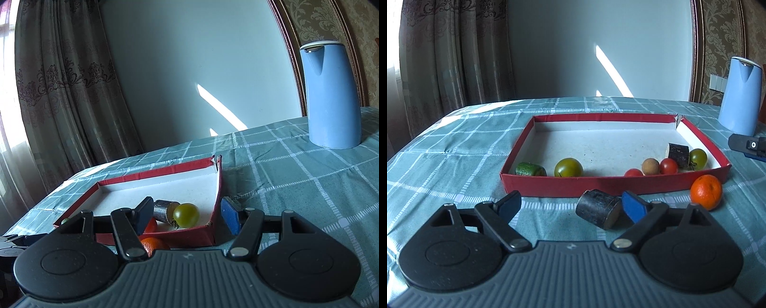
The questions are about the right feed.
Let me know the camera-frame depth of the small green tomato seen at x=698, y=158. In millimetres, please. Roughly 210 mm.
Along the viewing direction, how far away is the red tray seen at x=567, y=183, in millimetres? That's 184 mm.
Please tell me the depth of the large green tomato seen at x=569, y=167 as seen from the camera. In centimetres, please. Maybe 20.1 cm.
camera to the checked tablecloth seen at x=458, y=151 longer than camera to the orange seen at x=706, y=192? Yes.
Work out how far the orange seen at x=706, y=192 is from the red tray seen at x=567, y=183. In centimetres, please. I'd say 15.9 cm.
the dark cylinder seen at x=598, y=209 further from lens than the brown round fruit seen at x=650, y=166 No.
